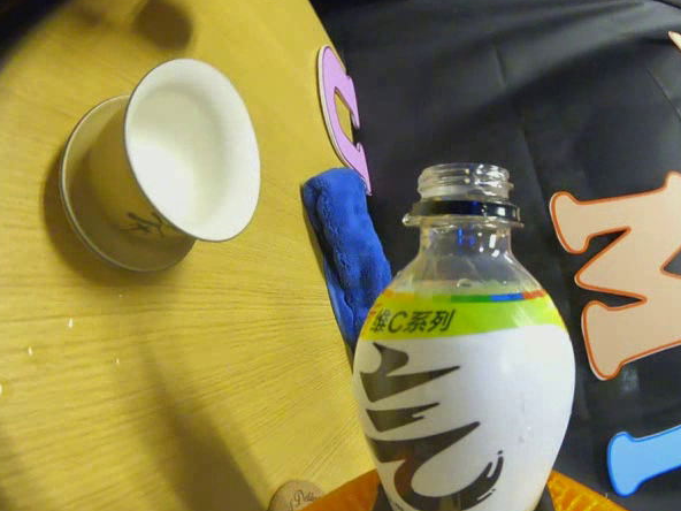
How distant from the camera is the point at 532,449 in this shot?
7.1 centimetres

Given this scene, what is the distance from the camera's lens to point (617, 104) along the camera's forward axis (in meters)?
0.710

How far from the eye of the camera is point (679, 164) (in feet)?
2.053

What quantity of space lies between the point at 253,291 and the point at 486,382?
273 mm

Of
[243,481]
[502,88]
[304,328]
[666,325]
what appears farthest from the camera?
[502,88]

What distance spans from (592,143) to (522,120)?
7.47 inches

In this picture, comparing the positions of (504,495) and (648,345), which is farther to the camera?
(648,345)

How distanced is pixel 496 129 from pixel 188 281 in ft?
2.729

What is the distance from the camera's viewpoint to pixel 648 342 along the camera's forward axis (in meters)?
0.600

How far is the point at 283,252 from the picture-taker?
1.327 ft

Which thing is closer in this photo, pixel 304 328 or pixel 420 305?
pixel 420 305

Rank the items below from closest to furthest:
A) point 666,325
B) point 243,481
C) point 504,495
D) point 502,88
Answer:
1. point 504,495
2. point 243,481
3. point 666,325
4. point 502,88

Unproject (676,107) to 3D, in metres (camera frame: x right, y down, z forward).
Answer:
(0.865, -0.546, 0.644)

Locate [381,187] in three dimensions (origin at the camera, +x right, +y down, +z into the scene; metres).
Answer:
(0.093, -0.192, 0.900)

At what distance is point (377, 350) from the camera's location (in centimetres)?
8.5

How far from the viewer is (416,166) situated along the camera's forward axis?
2.873ft

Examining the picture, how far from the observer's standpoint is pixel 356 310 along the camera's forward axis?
50.0 cm

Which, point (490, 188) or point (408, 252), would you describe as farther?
point (408, 252)

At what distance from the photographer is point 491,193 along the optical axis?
3.75 inches

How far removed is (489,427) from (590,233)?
0.811 m

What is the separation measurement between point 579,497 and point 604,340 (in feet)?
2.532

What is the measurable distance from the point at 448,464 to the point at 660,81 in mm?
1230

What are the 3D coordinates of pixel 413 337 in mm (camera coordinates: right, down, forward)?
(16, 21, 80)
